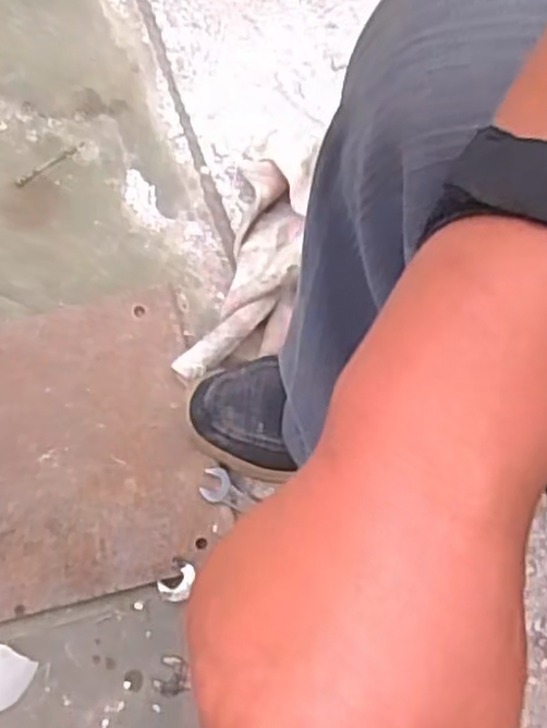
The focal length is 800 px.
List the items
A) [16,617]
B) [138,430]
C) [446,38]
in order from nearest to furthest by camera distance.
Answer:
[446,38] → [16,617] → [138,430]

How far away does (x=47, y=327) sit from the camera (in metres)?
0.72

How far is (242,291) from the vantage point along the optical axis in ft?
2.34

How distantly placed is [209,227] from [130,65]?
0.21m

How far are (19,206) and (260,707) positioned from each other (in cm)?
66.6

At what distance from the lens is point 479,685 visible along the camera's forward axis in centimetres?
19.5

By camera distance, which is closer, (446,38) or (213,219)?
(446,38)

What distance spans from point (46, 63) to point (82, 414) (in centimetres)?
37.0

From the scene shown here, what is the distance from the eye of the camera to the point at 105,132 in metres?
0.78

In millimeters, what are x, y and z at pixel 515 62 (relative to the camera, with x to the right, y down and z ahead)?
(78, -98, 278)

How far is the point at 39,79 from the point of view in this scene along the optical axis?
31.41 inches

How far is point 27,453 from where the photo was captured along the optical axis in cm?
68.6

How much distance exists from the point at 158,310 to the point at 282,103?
269 millimetres

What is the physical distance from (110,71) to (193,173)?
0.15 meters

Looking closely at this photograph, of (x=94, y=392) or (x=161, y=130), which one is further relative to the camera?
(x=161, y=130)

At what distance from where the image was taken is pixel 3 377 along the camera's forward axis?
704 millimetres

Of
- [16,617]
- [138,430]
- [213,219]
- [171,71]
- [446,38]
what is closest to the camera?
[446,38]

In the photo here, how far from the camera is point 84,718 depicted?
0.64m

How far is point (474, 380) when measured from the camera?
0.20 metres

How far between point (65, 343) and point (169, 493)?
6.60 inches

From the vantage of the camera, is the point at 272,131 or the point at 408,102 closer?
the point at 408,102

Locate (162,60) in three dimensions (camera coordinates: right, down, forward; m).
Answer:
(-0.120, -0.323, 0.861)

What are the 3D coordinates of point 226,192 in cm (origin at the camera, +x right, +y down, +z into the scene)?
(-4.7, -16.3, 76.9)
